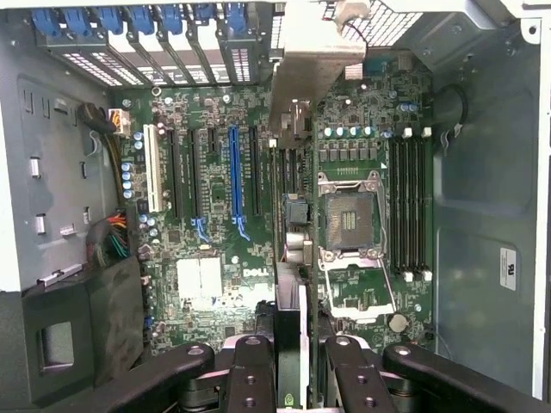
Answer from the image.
**Question:** i need the depth for the board near x=207, y=275
I need it in centimetres. Tell me briefly.
**Answer:** The board near x=207, y=275 sits about 35.0cm away.

**Question:** Along the viewing direction, how far away is the surface at x=539, y=166, in centimetres? Tell me briefly.
**Answer:** Somewhere near 21.0cm.

**Question:** Give an estimate of the distance between the surface at x=88, y=146 and the board near x=207, y=275. I need it in centimetres. Tell me briefly.
**Answer:** It's about 16.4cm.

**Question:** which one closer to camera, the surface at x=88, y=146 or the surface at x=50, y=227? Tell me briefly.
**Answer:** Looks like the surface at x=50, y=227.

**Question:** Of the surface at x=306, y=109 and the surface at x=41, y=106, which lies nearer to the camera? Tell me briefly.
**Answer:** The surface at x=306, y=109 is nearer.

**Question:** How far does the surface at x=541, y=260 lie from the point of view of this shot, in centimetres? Tell me briefly.
**Answer:** Roughly 21.4cm from the viewpoint.

